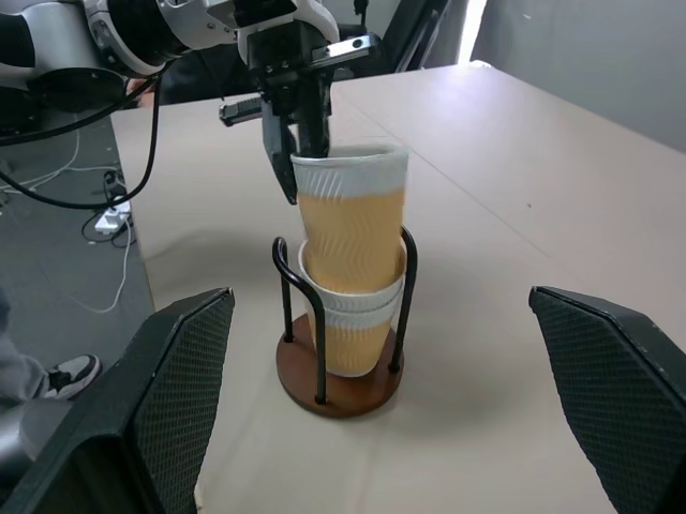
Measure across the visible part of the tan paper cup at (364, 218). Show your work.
True size ≈ 5.5 cm
Edges: (304, 223), (401, 215)
Size in pixels = √((401 − 304)² + (223 − 215)²) = 97 px
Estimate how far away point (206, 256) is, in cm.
42.1
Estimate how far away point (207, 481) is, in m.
0.263
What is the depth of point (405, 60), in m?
1.173
